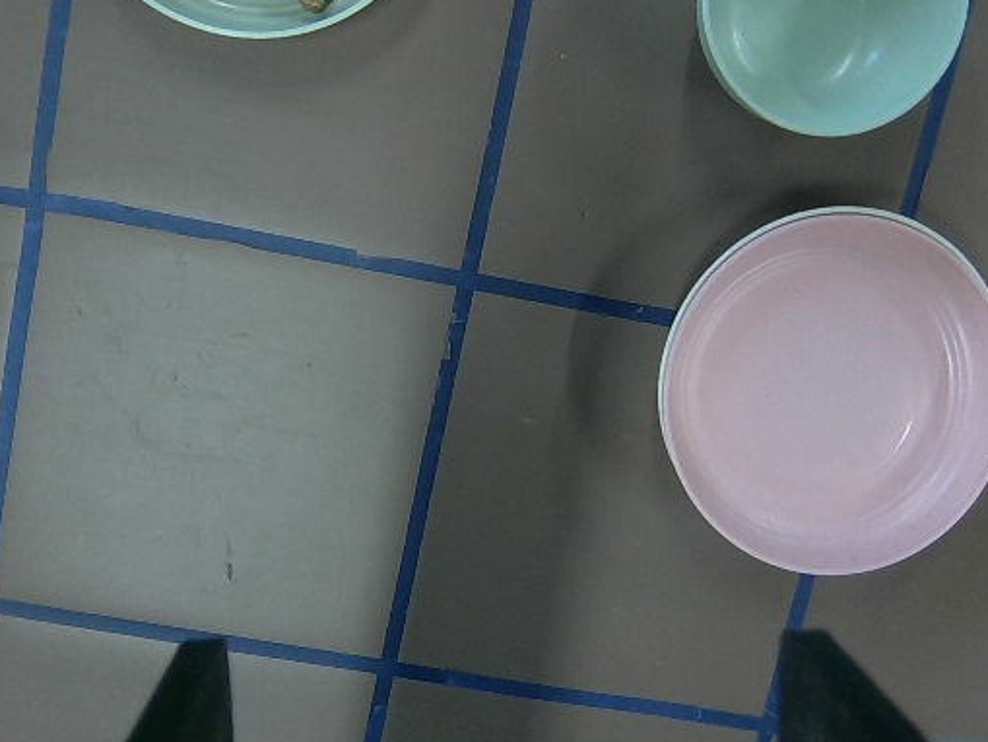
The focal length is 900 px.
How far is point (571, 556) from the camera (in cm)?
54.2
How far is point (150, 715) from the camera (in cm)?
12.1
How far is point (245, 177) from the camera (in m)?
0.502
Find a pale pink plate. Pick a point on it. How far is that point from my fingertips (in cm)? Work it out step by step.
Where the fingertips would meet: at (498, 655), depth ~ 16.0 cm
Pale pink plate: at (839, 377), depth ~ 52.7 cm
Forward = object depth - fingertip depth = 52.7 - 16.0 = 36.7 cm
Right of the fingertips ~ 22.8 cm
Down from the fingertips ~ -3.1 cm
Total distance = sqrt(forward**2 + right**2 + down**2) = sqrt(36.7**2 + 22.8**2 + (-3.1)**2) = 43.3 cm
